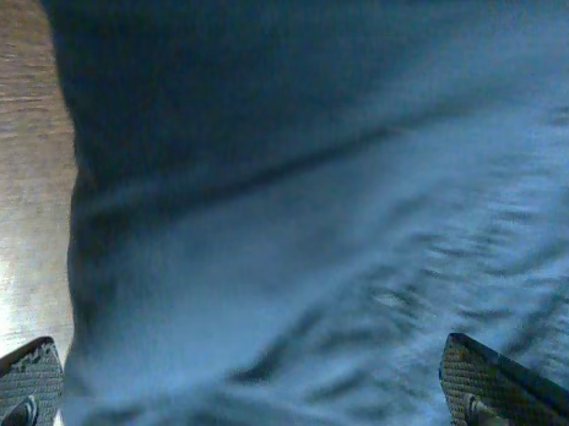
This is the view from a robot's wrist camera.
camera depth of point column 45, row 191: 4.4in
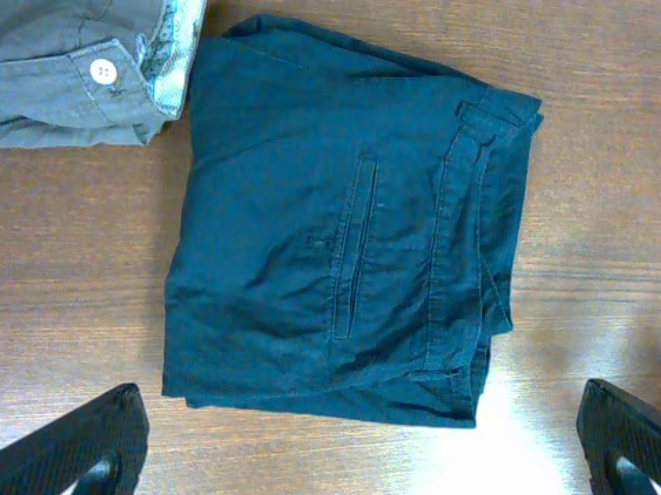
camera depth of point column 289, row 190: 12.4in
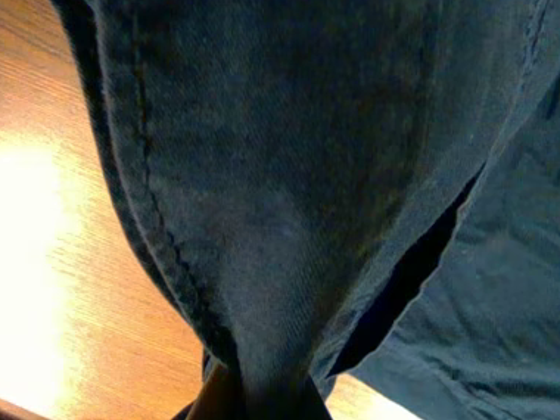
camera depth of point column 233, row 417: 2.6in
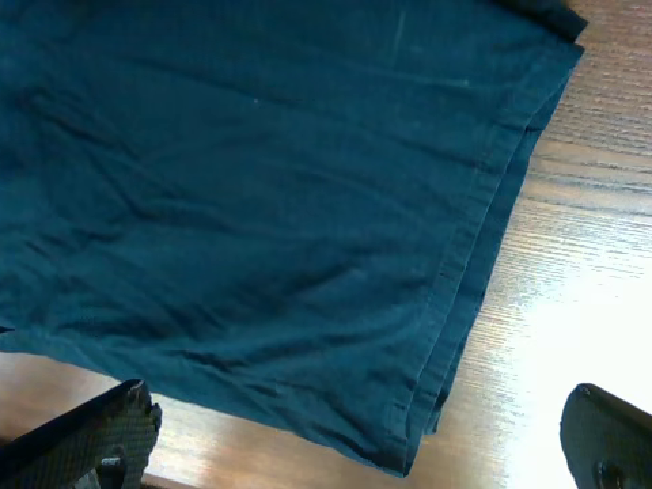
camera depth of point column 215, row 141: 9.3in
